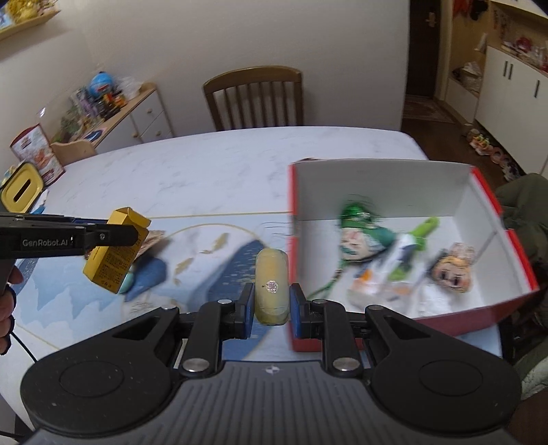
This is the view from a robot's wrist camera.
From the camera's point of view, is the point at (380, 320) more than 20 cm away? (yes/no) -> No
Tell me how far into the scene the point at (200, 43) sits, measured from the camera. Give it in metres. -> Maybe 0.951 m.
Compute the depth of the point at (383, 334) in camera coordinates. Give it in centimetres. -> About 6.9 cm.
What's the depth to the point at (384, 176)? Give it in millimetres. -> Roughly 326 mm from the viewpoint.
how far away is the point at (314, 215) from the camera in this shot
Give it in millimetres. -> Estimated at 388 mm.
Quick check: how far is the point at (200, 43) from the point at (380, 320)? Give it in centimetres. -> They're about 131.3 cm apart.
